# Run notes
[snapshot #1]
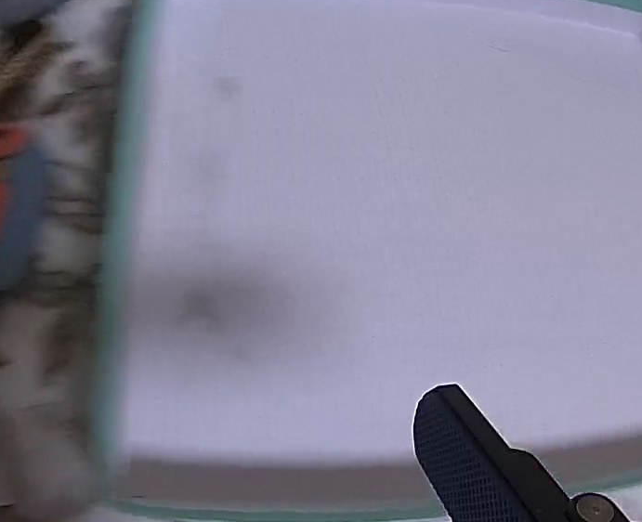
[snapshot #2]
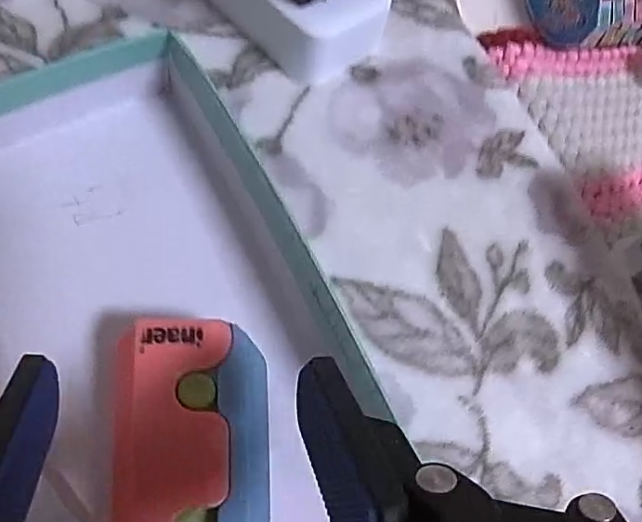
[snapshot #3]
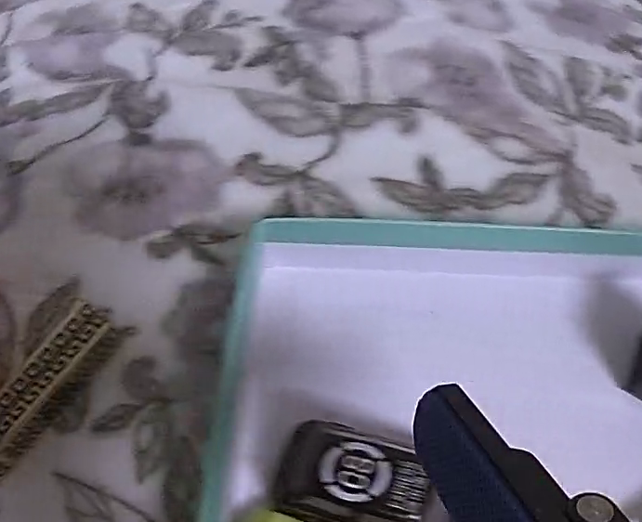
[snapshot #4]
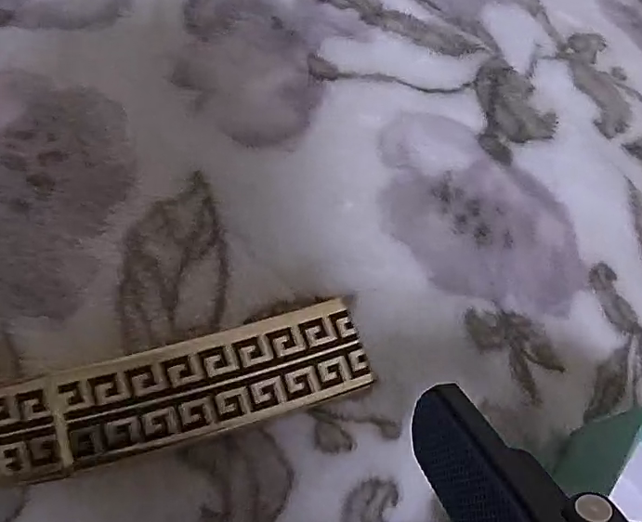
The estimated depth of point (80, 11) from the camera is 14.9 centimetres.
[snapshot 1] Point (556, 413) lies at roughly 20.0 centimetres from the camera.
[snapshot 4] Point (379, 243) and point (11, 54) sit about 11.4 centimetres from each other.
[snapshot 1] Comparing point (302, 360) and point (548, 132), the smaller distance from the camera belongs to point (302, 360).
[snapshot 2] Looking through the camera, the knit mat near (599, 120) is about 26.2 centimetres away.
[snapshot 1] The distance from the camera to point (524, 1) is 25.7 centimetres.
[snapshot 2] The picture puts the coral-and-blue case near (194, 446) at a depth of 13.7 centimetres.
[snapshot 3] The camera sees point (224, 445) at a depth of 15.9 centimetres.
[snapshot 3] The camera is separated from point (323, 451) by 15.8 centimetres.
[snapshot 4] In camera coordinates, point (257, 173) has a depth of 14.3 centimetres.
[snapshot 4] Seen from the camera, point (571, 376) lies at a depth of 14.7 centimetres.
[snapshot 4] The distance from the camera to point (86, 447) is 10.5 centimetres.
